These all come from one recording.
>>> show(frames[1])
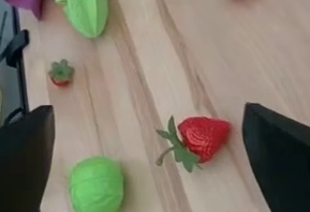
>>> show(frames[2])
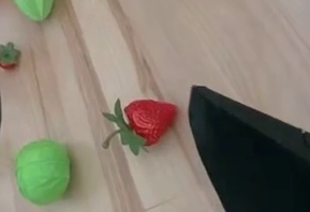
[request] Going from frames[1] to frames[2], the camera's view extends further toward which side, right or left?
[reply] right
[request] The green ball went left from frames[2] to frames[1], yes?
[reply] no
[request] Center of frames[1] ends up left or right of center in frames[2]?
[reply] left
